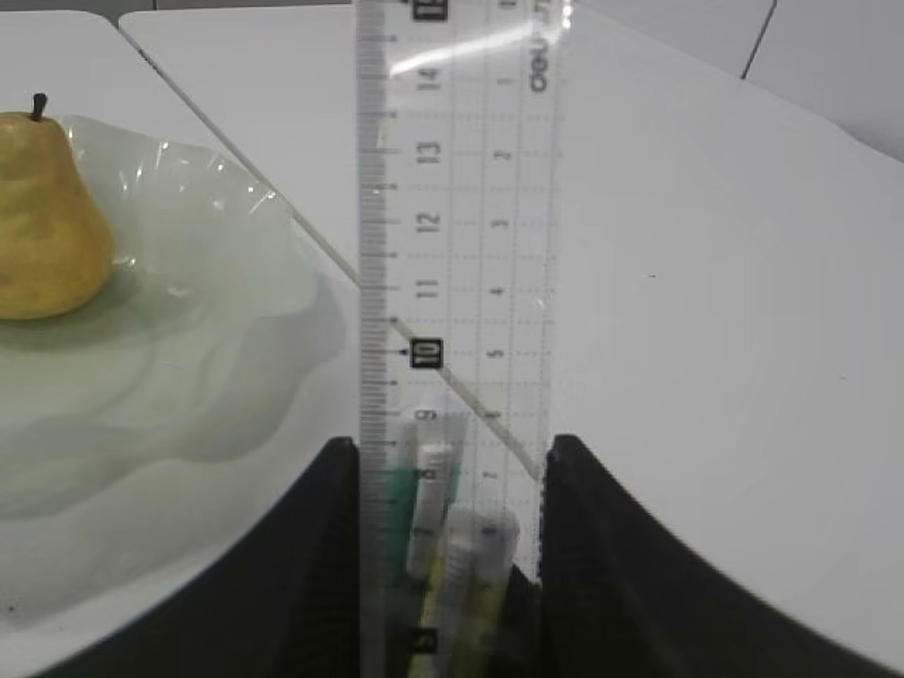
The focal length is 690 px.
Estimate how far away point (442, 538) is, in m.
0.107
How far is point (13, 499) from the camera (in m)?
0.241
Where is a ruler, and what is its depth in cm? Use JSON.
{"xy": [459, 76], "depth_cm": 9.5}
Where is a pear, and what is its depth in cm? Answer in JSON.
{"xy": [54, 232], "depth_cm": 28.4}
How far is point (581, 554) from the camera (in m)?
0.090
